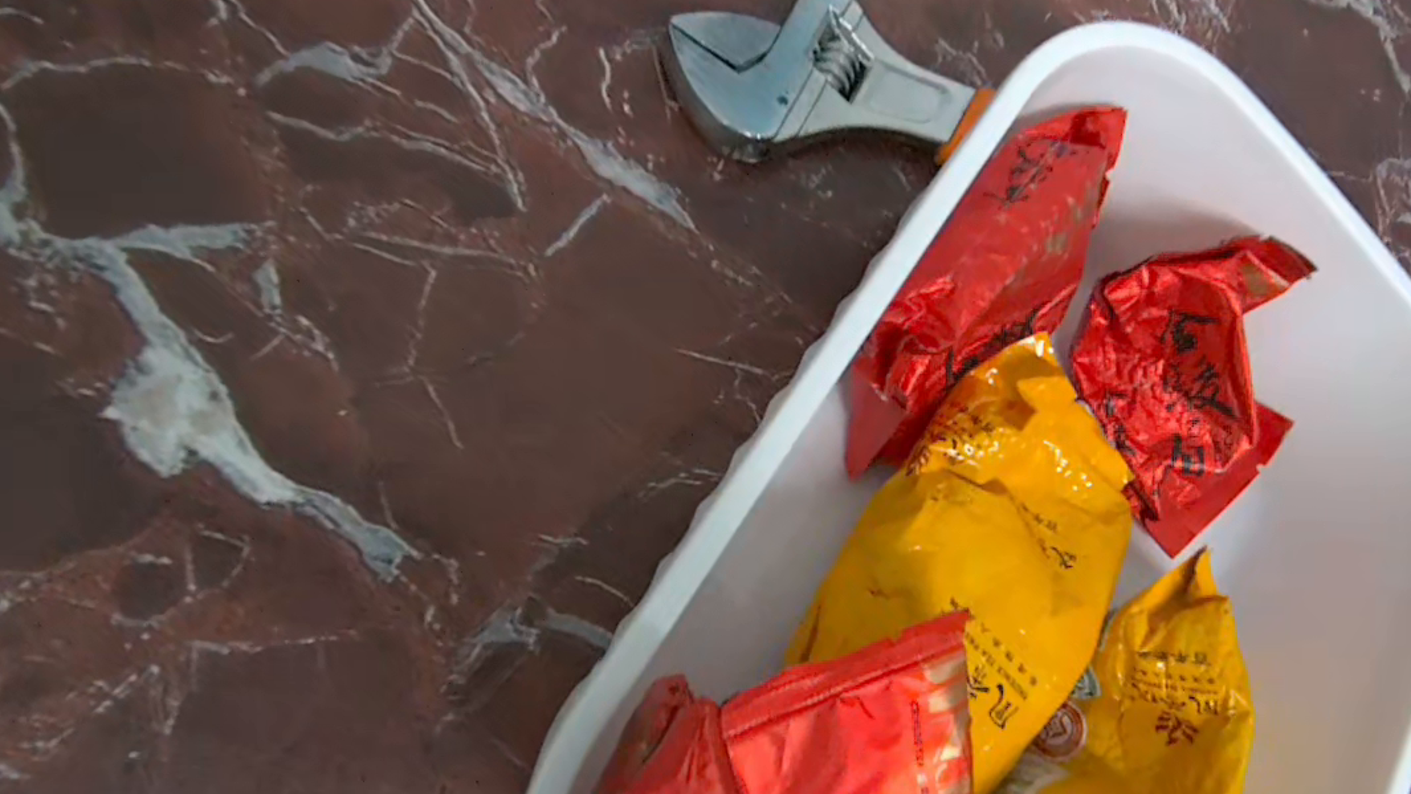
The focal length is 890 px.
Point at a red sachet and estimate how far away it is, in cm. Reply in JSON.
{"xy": [994, 284], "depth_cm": 19.1}
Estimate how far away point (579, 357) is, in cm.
21.4
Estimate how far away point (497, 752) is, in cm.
19.6
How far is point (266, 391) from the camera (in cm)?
19.0
